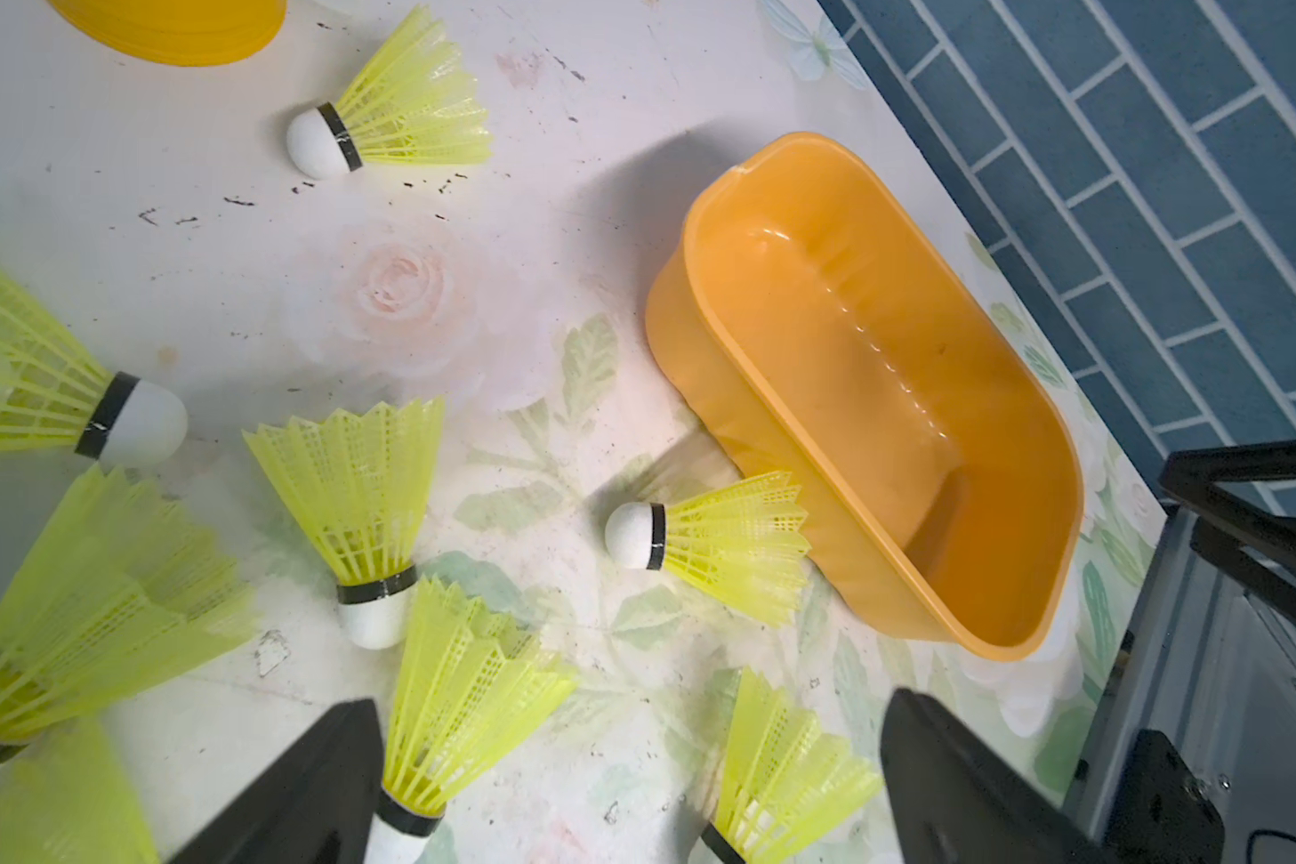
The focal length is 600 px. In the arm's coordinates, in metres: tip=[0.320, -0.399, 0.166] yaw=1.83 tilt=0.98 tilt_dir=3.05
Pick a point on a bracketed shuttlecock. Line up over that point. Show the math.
Bracketed shuttlecock: at (480, 688)
Where the gripper would land: (478, 679)
Error right in the image ≈ 0.001 m
Error up in the image ≈ -0.002 m
Image right, in the arm's axes = (cos(yaw), sin(yaw)) = (cos(1.83), sin(1.83)) = (-0.256, 0.967)
Image up, in the arm's axes = (-sin(yaw), cos(yaw)) = (-0.967, -0.256)
Move = error right · image right + error up · image up = 0.001 · (-0.256, 0.967) + (-0.002) · (-0.967, -0.256) = (0.002, 0.001) m
Target = tip + move = (0.320, -0.399) + (0.002, 0.001) = (0.322, -0.398) m
Distance to move = √(0.002² + 0.001²) = 0.002 m
Lined up already (within 0.02 m)? 0.002 < 0.02, so yes
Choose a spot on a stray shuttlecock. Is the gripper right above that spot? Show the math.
Stray shuttlecock: at (723, 539)
Where the gripper would land: (478, 679)
Error right in the image ≈ 0.106 m
Error up in the image ≈ 0.047 m
Image right, in the arm's axes = (cos(yaw), sin(yaw)) = (cos(1.83), sin(1.83)) = (-0.256, 0.967)
Image up, in the arm's axes = (-sin(yaw), cos(yaw)) = (-0.967, -0.256)
Move = error right · image right + error up · image up = 0.106 · (-0.256, 0.967) + 0.047 · (-0.967, -0.256) = (-0.073, 0.090) m
Target = tip + move = (0.320, -0.399) + (-0.073, 0.090) = (0.247, -0.309) m
Distance to move = √((-0.073)² + 0.090²) = 0.116 m
Lined up (within 0.02 m)? 0.116 ≥ 0.02, so no
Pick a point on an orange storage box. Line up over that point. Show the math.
Orange storage box: at (836, 358)
Where the gripper would land: (478, 679)
Error right in the image ≈ 0.215 m
Error up in the image ≈ 0.158 m
Image right, in the arm's axes = (cos(yaw), sin(yaw)) = (cos(1.83), sin(1.83)) = (-0.256, 0.967)
Image up, in the arm's axes = (-sin(yaw), cos(yaw)) = (-0.967, -0.256)
Move = error right · image right + error up · image up = 0.215 · (-0.256, 0.967) + 0.158 · (-0.967, -0.256) = (-0.208, 0.167) m
Target = tip + move = (0.320, -0.399) + (-0.208, 0.167) = (0.112, -0.232) m
Distance to move = √((-0.208)² + 0.167²) = 0.267 m
Lined up already (within 0.02 m)? 0.267 ≥ 0.02, so no
